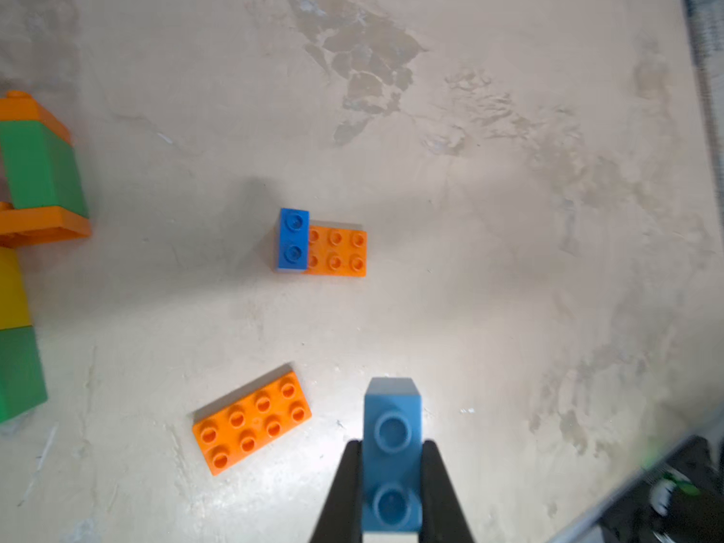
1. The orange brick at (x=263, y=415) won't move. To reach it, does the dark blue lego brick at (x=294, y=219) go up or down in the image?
Down.
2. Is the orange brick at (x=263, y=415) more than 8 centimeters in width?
No.
